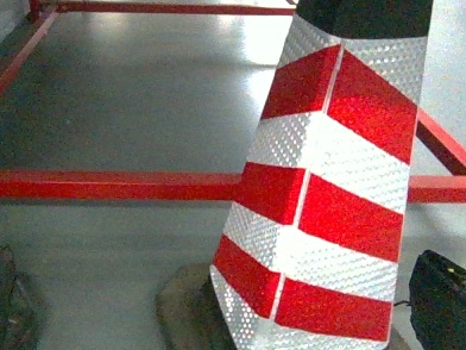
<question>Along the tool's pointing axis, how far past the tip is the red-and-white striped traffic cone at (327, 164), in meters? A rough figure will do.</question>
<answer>Approximately 0.35 meters.</answer>
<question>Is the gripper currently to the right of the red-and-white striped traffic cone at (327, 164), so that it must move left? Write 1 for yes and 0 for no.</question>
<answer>0</answer>
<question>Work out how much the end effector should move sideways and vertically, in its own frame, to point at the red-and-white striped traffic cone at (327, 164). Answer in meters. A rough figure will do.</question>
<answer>0.15 meters right / 0.18 meters down.</answer>
